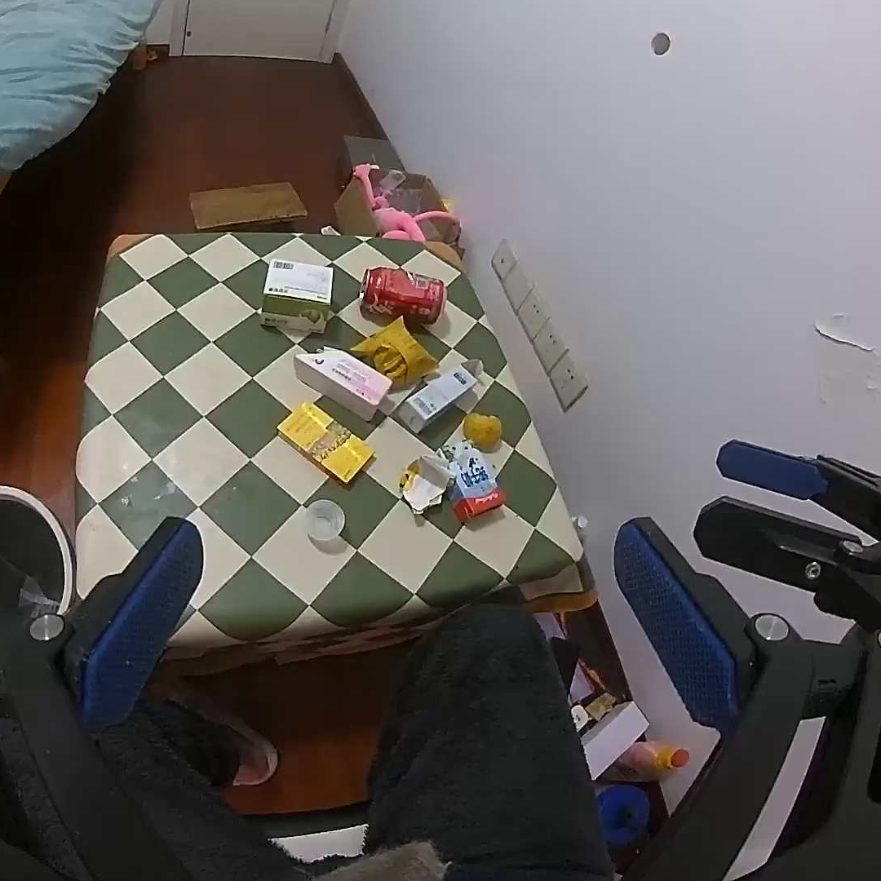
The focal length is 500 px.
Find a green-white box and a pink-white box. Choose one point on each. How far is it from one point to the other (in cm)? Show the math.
Green-white box: at (298, 293), depth: about 60.4 cm
Pink-white box: at (340, 381), depth: about 57.6 cm
Difference in the image plane: about 12.3 cm
Depth difference = 60.4 - 57.6 = 2.8 cm
Total distance = sqrt(difference in the image plane^2 + depth difference^2) = sqrt(12.3^2 + 2.8^2) = 12.6 cm
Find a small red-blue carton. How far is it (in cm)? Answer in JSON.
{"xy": [475, 487], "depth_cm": 54.6}
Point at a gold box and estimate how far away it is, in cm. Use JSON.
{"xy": [325, 440], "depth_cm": 54.9}
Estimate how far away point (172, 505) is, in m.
0.461
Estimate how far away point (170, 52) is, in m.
2.040
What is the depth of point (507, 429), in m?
0.651
